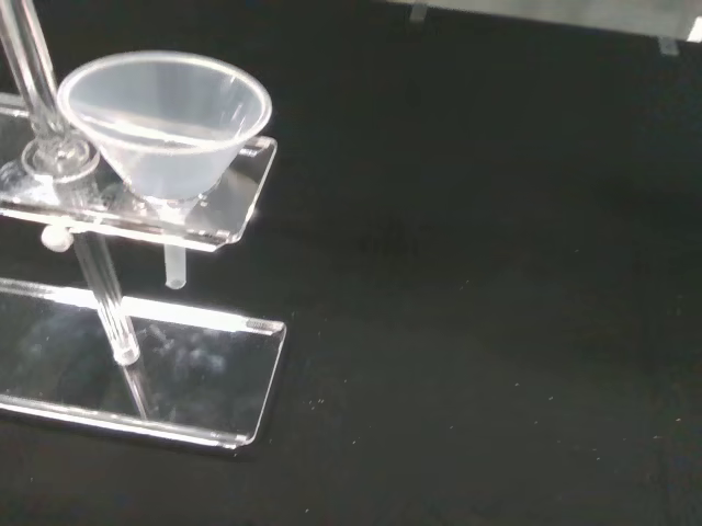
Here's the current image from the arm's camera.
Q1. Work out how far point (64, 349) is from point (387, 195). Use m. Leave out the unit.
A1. 0.288

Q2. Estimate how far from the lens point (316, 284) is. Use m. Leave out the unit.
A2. 0.512

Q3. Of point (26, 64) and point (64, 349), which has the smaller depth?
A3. point (26, 64)

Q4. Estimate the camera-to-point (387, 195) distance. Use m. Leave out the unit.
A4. 0.590

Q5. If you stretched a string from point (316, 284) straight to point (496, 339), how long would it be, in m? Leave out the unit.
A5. 0.140

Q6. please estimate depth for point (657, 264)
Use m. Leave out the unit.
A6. 0.550

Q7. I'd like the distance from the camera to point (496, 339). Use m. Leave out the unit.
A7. 0.486

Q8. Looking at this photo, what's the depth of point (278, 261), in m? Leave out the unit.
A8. 0.527

